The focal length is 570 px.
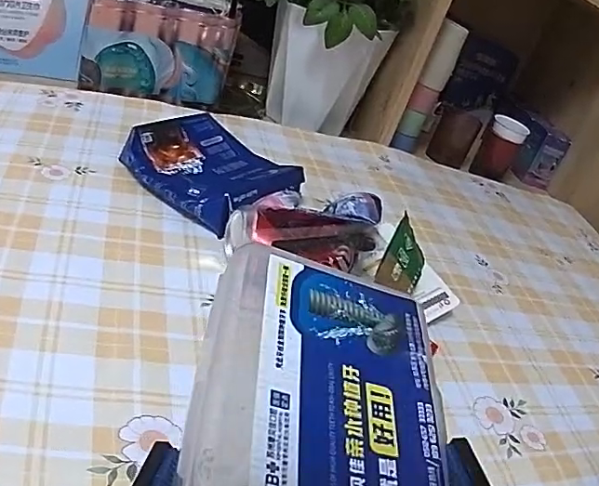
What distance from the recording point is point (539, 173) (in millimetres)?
1026

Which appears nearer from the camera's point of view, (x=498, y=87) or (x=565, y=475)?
(x=565, y=475)

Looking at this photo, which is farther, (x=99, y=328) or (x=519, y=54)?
(x=519, y=54)

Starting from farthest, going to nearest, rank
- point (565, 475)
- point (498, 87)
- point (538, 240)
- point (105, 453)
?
point (498, 87), point (538, 240), point (565, 475), point (105, 453)

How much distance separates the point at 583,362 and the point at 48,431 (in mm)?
505

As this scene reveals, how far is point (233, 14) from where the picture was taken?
805mm

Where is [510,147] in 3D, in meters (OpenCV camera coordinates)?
(0.354, -0.168, 0.916)

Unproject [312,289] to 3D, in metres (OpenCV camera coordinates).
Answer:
(0.003, 0.010, 0.126)

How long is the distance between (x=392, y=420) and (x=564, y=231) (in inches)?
32.66

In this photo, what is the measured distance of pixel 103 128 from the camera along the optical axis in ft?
2.006

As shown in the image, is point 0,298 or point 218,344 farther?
point 0,298

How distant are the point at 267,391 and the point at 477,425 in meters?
0.359

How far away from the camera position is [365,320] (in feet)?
0.413

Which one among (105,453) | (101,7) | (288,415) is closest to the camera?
(288,415)

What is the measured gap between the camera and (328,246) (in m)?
0.445

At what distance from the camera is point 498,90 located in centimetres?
111.6

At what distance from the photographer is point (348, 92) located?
808 millimetres

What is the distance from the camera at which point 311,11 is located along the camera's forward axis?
0.666 metres

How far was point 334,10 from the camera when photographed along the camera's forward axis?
660 mm

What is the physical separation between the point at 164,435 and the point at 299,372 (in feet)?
0.791

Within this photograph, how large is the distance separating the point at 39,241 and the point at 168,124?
0.672 feet

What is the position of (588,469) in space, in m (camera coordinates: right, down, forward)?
(0.241, 0.183, 0.404)

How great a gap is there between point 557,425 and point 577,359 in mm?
122
